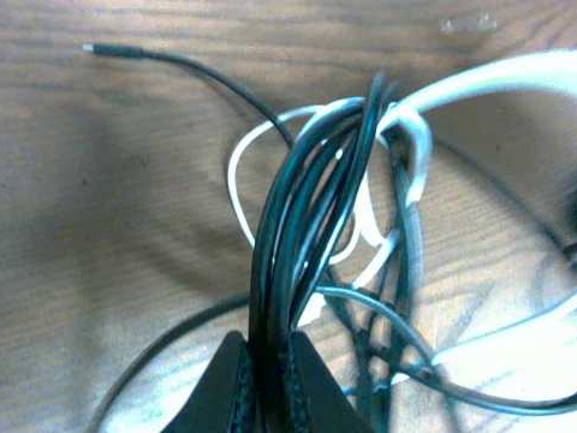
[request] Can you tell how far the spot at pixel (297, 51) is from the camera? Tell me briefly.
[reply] Its depth is about 28.5 cm.
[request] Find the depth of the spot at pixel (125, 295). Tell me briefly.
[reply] About 19.6 cm from the camera.
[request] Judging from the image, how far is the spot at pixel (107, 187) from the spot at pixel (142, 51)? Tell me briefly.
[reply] Approximately 9.0 cm.
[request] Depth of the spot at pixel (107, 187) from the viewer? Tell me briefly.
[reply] The spot at pixel (107, 187) sits about 20.5 cm away.
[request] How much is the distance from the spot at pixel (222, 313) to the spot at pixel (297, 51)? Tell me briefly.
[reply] Somewhere around 19.2 cm.
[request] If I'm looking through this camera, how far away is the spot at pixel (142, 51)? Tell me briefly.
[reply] The camera is 23.3 cm from the spot at pixel (142, 51).
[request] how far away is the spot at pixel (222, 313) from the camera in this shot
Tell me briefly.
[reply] The spot at pixel (222, 313) sits about 21.5 cm away.
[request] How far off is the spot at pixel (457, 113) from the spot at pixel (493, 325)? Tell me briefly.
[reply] Straight line: 17.6 cm.
